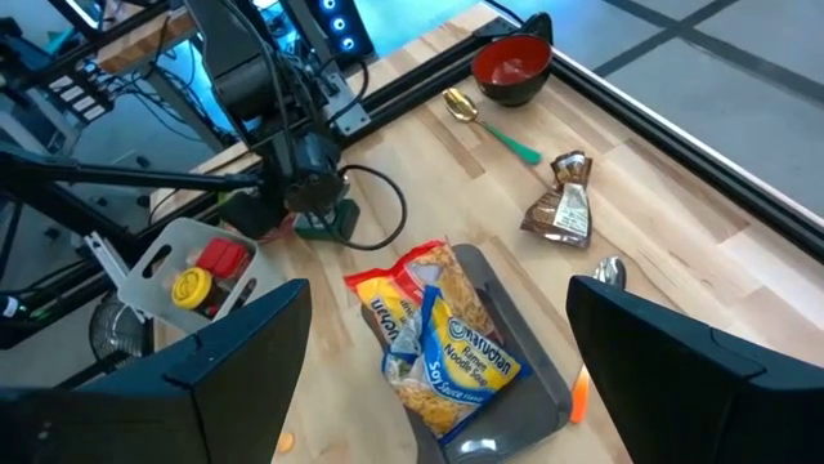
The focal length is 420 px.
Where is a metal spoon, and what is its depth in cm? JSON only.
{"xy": [461, 107], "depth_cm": 65.1}
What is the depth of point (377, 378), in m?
0.472
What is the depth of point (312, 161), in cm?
41.6
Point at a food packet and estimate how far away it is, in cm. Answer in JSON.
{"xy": [447, 367], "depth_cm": 35.6}
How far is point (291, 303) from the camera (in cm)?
9.1
